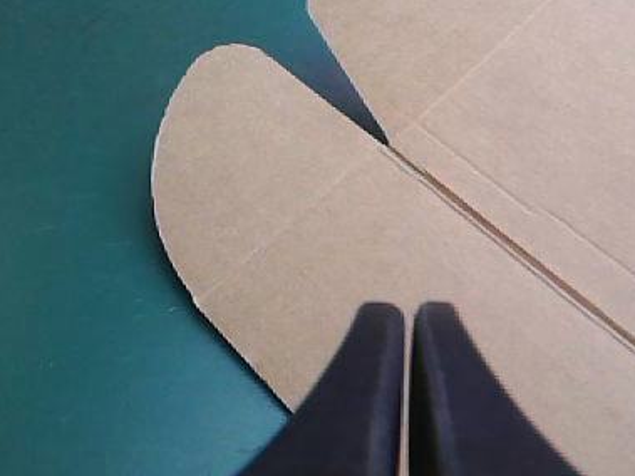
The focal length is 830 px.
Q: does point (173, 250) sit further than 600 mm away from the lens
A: nope
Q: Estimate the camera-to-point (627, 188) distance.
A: I'd estimate 311 mm.
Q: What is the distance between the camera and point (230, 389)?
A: Point (230, 389) sits about 300 mm away.
